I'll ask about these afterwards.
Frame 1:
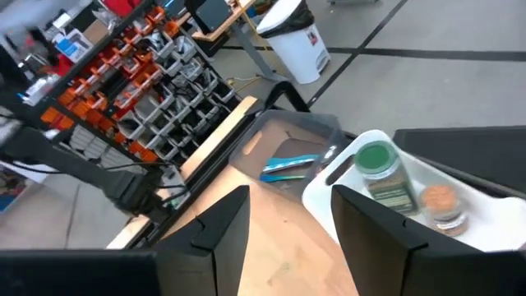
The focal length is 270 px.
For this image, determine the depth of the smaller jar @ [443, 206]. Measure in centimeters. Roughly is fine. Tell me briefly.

About 27 cm.

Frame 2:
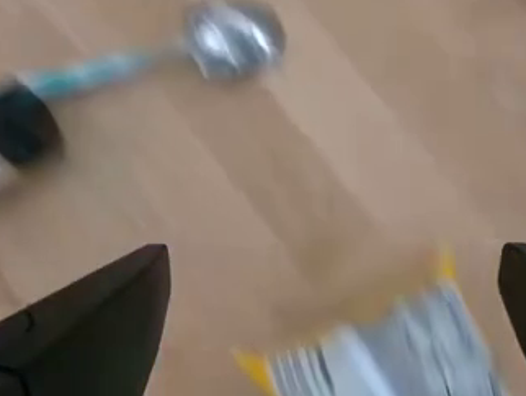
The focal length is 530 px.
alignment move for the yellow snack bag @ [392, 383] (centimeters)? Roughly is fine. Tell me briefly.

The offset is 4 cm to the right and 11 cm down.

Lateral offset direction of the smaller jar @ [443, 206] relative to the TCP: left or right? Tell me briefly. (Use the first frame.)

Going by the photo, right.

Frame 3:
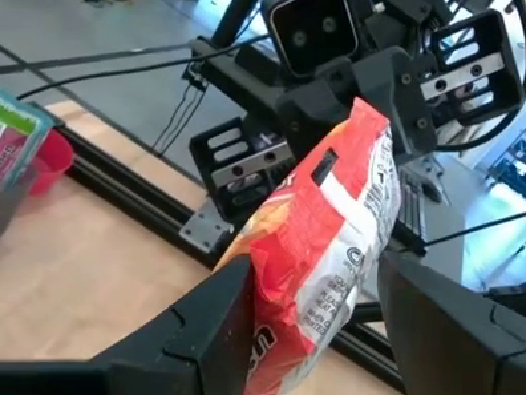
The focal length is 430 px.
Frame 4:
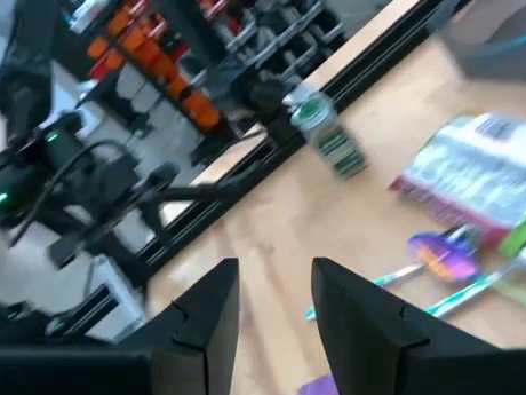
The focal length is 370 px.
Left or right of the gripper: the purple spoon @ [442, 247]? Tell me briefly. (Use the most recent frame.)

Going by the photo, right.

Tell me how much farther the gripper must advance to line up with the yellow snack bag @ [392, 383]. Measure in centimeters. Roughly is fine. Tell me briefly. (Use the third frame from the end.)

The yellow snack bag @ [392, 383]: 9 cm.

